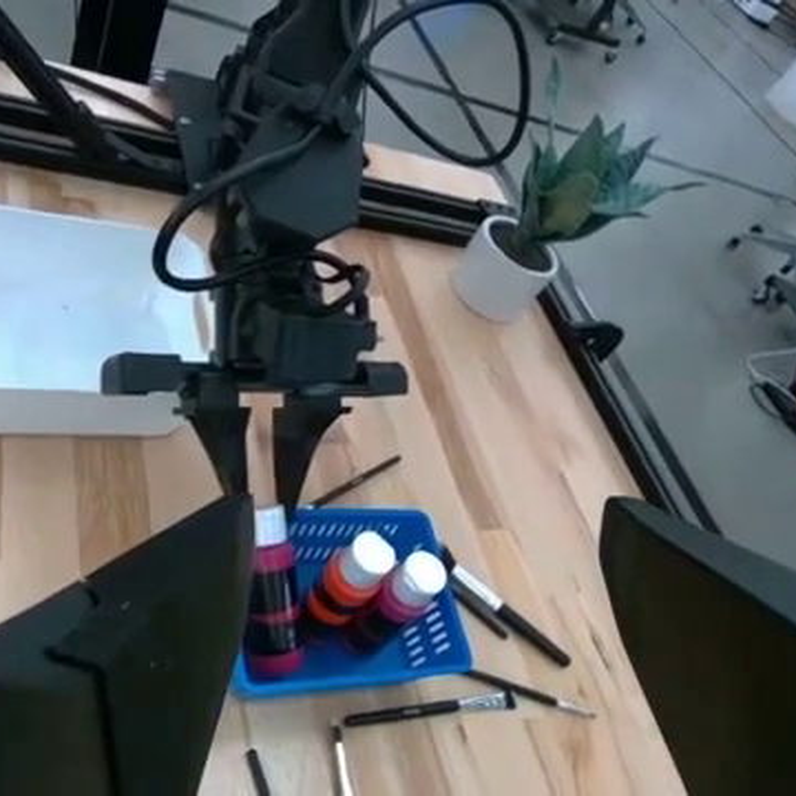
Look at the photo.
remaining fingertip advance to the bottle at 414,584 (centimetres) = 26
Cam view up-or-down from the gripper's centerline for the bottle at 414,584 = down
